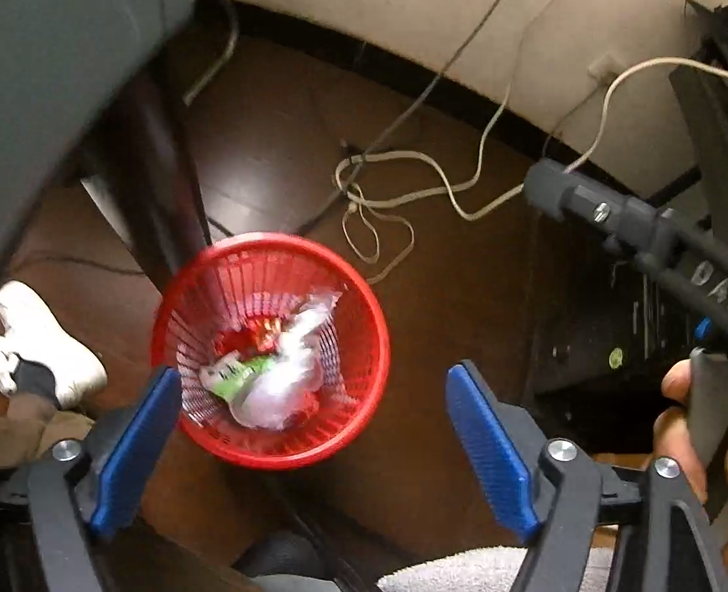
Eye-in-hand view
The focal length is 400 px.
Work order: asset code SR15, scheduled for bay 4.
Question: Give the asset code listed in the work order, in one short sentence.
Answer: The asset code is SR15.

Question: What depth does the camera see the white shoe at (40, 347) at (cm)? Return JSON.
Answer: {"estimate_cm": 46.2}

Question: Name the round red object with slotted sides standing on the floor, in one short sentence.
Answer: It is a plastic waste basket.

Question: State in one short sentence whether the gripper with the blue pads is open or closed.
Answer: The gripper is open.

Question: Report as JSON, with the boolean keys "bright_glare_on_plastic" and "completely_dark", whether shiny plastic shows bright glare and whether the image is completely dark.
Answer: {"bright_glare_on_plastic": true, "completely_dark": false}

